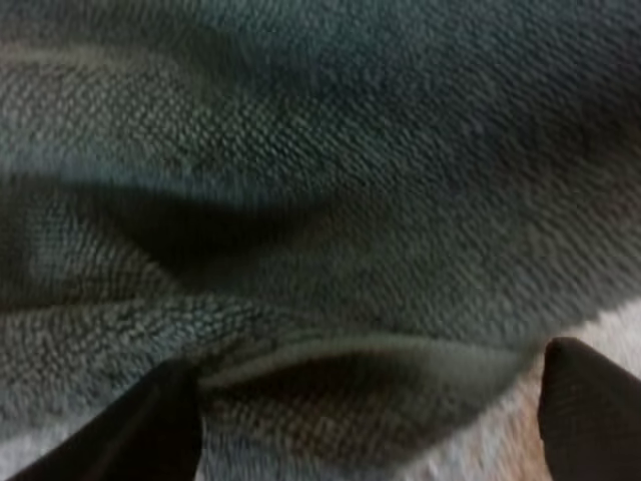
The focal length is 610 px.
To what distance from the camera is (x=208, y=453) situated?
102 mm

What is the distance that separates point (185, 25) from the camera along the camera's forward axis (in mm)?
121

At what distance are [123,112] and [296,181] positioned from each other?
36 mm

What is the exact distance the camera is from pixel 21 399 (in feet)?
0.34

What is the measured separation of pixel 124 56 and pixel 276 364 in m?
0.07

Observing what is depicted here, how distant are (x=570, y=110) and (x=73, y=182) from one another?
9.7cm

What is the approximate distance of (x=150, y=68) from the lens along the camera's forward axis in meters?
0.12

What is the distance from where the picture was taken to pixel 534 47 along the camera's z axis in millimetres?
119

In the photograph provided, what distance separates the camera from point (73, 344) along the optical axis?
104 millimetres

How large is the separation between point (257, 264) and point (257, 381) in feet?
0.07

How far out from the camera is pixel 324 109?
12.0 cm

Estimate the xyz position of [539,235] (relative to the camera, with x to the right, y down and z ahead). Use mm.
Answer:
(40, -3, 120)

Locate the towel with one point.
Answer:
[331,252]

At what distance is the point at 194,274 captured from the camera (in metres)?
0.11

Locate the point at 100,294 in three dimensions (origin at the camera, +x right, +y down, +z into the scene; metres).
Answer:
(-0.040, 0.007, 0.106)
